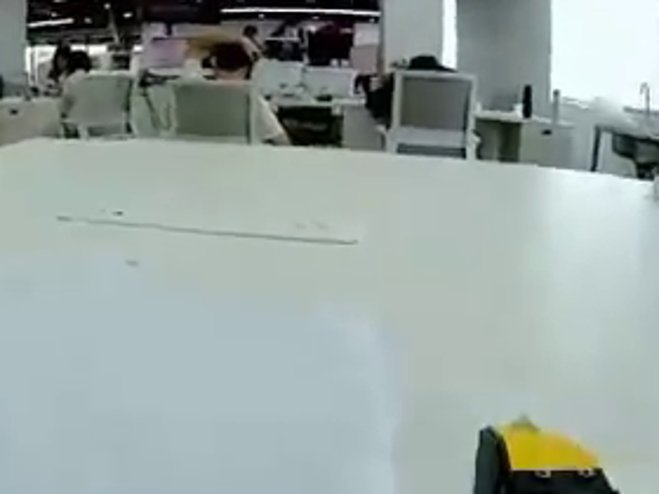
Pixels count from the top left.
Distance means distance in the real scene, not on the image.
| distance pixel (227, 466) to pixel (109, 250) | 26.9 cm |
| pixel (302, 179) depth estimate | 71.3 cm |
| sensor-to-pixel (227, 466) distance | 18.2 cm |
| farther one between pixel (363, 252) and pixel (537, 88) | Pixel (537, 88) |
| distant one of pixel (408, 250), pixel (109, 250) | Pixel (408, 250) |
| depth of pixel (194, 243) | 42.9 cm |
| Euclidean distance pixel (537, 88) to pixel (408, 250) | 471.4 cm |
